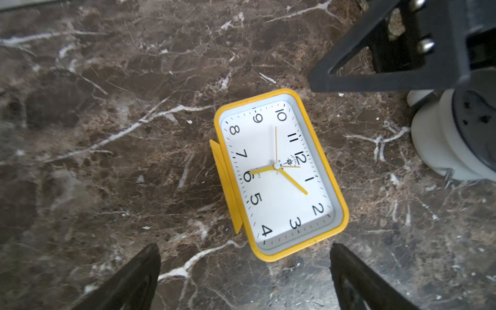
[request] With a tolerance of 3 cm, is the gripper pointed at the yellow rectangular clock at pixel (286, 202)? (yes/no)
[reply] No.
[request] What is the depth value of the yellow rectangular clock, in cm?
[reply] 17.3
